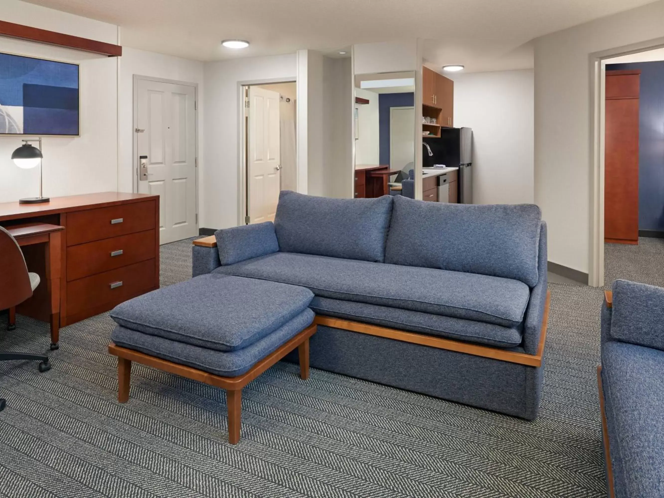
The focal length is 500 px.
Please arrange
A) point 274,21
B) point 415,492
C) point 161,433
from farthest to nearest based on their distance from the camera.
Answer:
point 274,21 > point 161,433 > point 415,492

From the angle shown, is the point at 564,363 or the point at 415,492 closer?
the point at 415,492

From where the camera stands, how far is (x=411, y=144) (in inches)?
216

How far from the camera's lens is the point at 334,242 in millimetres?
3026

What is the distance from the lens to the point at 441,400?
90.0 inches

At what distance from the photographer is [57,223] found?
3.23 metres

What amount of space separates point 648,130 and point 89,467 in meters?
6.81

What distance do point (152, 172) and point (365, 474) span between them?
4.86 m

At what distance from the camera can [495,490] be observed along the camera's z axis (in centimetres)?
166

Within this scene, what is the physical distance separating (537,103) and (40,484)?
4896 millimetres

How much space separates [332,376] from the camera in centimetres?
253

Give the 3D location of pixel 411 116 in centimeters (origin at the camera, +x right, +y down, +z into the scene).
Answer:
(85, -141, 536)

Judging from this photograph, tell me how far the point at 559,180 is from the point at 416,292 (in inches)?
117

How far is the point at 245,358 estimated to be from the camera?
191 centimetres

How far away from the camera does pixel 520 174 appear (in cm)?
759

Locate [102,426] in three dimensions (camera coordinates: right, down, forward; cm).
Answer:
(-93, 72, 208)

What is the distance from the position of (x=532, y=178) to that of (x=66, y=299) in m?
6.58

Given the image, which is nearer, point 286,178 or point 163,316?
point 163,316

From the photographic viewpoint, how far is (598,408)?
7.19 ft

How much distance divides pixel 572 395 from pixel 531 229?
0.82 metres

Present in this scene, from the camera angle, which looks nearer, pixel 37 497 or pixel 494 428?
pixel 37 497

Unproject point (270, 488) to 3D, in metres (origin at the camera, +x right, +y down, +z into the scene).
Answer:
(-0.20, 0.79, 1.68)

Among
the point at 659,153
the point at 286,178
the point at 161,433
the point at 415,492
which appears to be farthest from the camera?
the point at 286,178
